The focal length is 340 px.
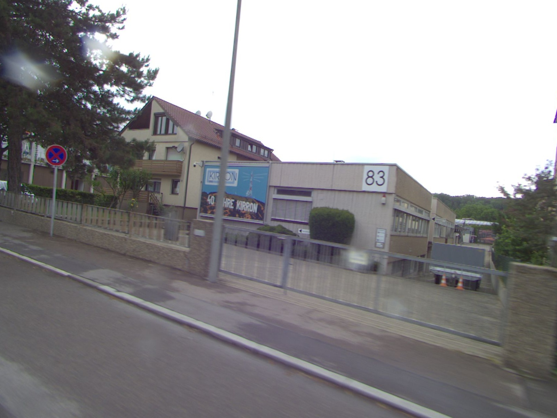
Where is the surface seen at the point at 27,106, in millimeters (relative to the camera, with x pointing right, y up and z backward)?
(-8630, 3395, -11918)

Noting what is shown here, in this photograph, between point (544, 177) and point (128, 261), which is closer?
point (128, 261)

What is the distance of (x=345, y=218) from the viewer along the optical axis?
51.8 ft

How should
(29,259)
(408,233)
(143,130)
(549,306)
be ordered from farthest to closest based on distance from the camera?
(143,130)
(408,233)
(29,259)
(549,306)

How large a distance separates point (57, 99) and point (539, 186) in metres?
18.3

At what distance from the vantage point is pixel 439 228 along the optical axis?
108 feet

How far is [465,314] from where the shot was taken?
7.83 meters

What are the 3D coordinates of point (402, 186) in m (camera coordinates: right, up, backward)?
(6.31, 1.10, -17.46)

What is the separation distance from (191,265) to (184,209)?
22.0 metres

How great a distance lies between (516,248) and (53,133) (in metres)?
22.7

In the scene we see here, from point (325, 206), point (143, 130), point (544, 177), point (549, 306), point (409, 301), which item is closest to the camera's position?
point (549, 306)

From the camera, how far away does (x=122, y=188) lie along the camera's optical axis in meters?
29.3

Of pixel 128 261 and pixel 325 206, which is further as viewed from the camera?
pixel 325 206

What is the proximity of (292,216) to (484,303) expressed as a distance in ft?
33.8

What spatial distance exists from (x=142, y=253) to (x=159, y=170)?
2240cm

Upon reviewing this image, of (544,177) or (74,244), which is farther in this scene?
(544,177)

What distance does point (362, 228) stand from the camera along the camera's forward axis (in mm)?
16829

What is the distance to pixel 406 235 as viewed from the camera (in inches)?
769

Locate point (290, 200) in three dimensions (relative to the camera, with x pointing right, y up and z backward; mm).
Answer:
(650, 456, -19049)

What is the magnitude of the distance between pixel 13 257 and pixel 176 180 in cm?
2232

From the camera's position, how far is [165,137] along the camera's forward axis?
29.7m

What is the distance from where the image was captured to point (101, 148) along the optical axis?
13818 millimetres

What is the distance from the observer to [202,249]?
7159 millimetres
